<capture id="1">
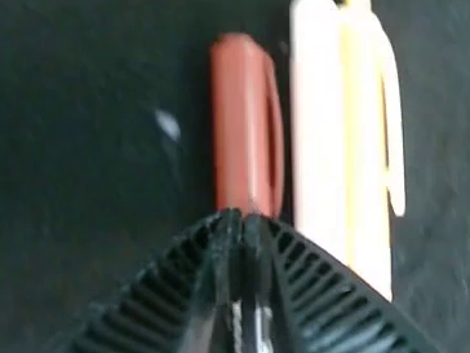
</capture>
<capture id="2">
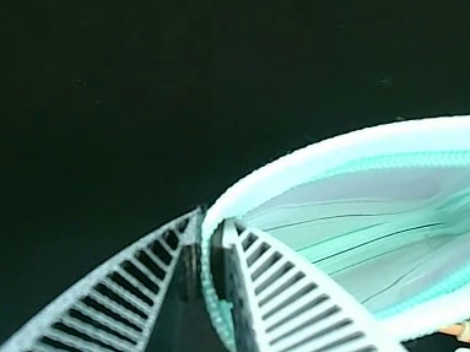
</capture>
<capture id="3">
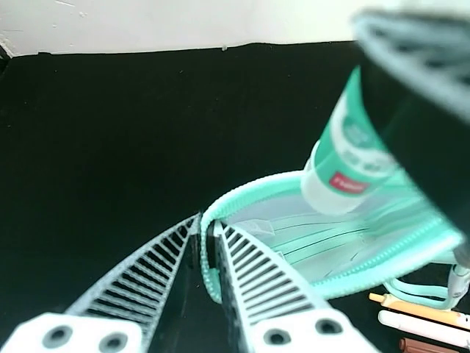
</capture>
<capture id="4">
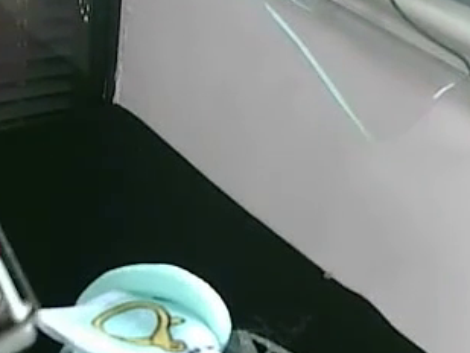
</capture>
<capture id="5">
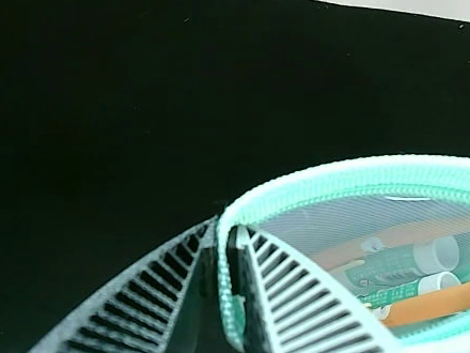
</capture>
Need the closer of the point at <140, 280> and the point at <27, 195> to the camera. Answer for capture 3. point at <140, 280>
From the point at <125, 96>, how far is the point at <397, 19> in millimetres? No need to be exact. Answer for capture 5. 205
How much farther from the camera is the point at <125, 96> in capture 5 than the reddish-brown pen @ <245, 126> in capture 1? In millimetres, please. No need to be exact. 211
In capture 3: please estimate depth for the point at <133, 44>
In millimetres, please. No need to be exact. 504
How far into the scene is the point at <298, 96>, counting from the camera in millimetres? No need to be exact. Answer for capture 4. 592
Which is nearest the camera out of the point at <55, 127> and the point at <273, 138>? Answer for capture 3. point at <273, 138>
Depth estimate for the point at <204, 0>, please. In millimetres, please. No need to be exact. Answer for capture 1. 143
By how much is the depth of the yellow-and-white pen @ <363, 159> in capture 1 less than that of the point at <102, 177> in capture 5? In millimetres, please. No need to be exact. 187
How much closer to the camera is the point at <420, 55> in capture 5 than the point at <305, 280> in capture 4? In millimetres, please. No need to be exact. 300
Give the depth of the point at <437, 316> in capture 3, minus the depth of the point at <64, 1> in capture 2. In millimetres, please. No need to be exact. -235
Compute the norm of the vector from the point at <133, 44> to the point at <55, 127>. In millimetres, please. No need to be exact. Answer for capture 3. 172
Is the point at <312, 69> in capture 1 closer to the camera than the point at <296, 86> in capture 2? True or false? True.
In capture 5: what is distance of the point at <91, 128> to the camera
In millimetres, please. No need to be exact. 342
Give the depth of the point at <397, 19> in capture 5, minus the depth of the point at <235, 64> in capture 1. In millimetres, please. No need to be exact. 212
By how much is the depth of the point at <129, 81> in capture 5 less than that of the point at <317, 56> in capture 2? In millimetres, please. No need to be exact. 78
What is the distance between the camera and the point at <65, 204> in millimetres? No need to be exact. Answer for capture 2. 417
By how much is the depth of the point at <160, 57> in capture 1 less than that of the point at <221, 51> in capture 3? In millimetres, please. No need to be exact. 302
